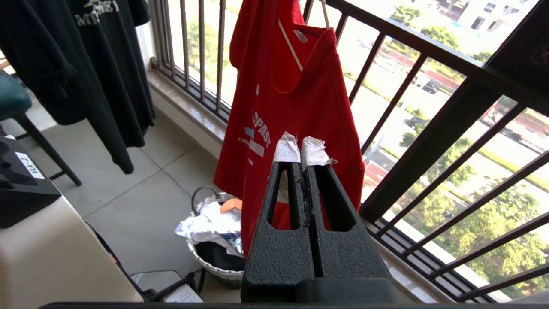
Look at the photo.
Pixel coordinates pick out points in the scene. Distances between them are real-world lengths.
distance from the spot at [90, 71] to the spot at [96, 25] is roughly 0.111 metres
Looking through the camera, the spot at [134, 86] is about 0.856 metres away.
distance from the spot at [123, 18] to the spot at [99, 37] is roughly 0.093 metres
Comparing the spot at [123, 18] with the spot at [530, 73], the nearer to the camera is the spot at [530, 73].
